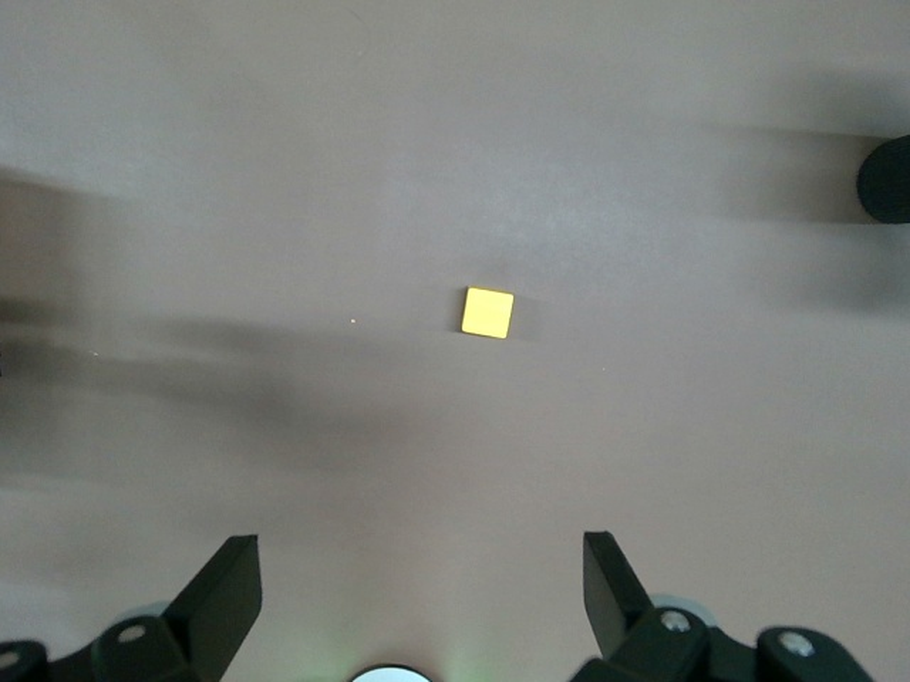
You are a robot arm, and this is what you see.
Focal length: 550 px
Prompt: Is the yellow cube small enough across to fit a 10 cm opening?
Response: yes

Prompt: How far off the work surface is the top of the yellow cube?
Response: 5.0 cm

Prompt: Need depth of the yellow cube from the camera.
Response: 60.2 cm

